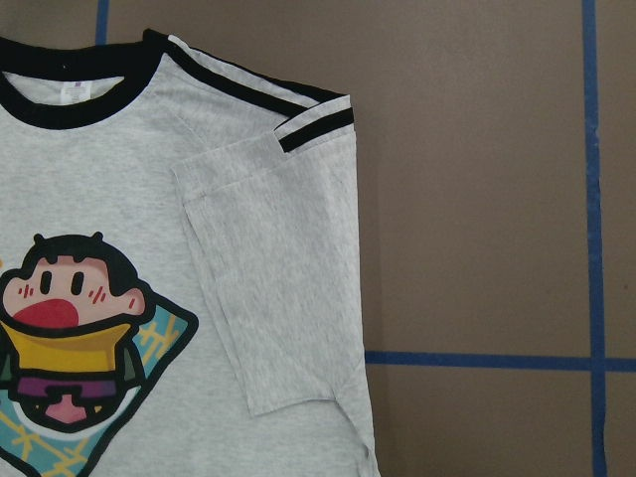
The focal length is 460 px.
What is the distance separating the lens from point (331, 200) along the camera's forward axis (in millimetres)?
347

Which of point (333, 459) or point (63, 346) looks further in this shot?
point (63, 346)

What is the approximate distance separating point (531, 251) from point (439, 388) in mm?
124

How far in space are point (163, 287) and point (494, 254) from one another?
260 mm

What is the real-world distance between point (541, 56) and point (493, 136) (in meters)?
0.074

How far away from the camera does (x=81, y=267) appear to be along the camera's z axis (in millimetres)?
377

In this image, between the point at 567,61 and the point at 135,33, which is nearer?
the point at 567,61

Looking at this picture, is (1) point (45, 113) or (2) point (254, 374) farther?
(1) point (45, 113)

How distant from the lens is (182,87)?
1.249ft

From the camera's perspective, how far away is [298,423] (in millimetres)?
349

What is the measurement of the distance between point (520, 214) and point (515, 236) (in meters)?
0.017

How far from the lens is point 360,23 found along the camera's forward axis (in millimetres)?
375

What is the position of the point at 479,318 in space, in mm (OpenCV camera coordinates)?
(121, 61, 346)

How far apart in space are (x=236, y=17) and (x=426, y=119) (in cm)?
18.1

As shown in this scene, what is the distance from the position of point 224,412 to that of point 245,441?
0.027m

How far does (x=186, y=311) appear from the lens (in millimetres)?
366

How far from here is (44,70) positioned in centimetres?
39.5

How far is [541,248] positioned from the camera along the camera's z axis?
0.347m

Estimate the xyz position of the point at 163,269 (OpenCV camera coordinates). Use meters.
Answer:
(-0.126, 0.026, 0.371)

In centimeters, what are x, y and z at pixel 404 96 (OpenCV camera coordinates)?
(6.8, -11.2, 36.7)

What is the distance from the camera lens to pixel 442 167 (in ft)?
1.178
